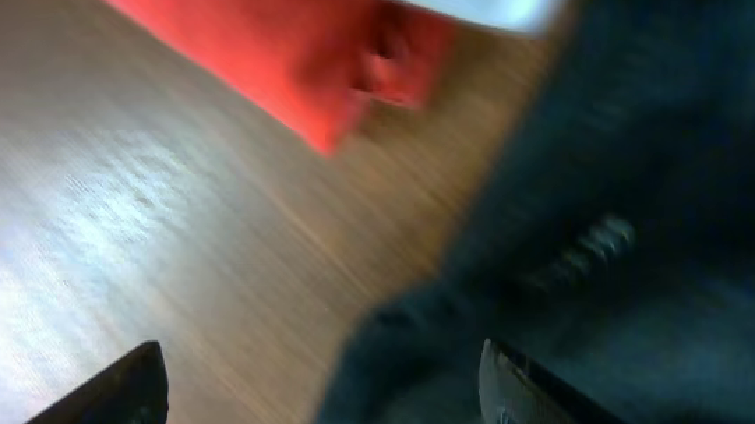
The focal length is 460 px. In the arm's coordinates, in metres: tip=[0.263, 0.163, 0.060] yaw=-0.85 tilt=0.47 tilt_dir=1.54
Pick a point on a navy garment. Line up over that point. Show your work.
Navy garment: at (637, 152)
Spot straight below the gripper: (392, 272)
Error right in the image: about 0.071 m
Error up in the image: about 0.044 m
Image right, in the arm's axes = (cos(yaw), sin(yaw)) = (cos(-0.85), sin(-0.85)) = (0.660, -0.751)
Image up, in the arm's axes = (-sin(yaw), cos(yaw)) = (0.751, 0.660)
Move = error right * image right + error up * image up = 0.071 * (0.660, -0.751) + 0.044 * (0.751, 0.660) = (0.080, -0.024) m
New position = tip + move = (0.263, 0.163) + (0.080, -0.024) = (0.343, 0.139) m
Distance to move = sqrt(0.080^2 + (-0.024)^2) = 0.084 m
Lined up already (within 0.02 m)? 0.084 >= 0.02, so no
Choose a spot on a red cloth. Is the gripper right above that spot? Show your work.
Red cloth: at (317, 46)
Spot straight below the gripper: (392, 272)
Error right in the image: about -0.014 m
Error up in the image: about 0.071 m
Image right, in the arm's axes = (cos(yaw), sin(yaw)) = (cos(-0.85), sin(-0.85)) = (0.660, -0.751)
Image up, in the arm's axes = (-sin(yaw), cos(yaw)) = (0.751, 0.660)
Move = error right * image right + error up * image up = -0.014 * (0.660, -0.751) + 0.071 * (0.751, 0.660) = (0.044, 0.057) m
New position = tip + move = (0.263, 0.163) + (0.044, 0.057) = (0.307, 0.220) m
Distance to move = sqrt(0.044^2 + 0.057^2) = 0.072 m
Lined up (within 0.02 m)? 0.072 >= 0.02, so no
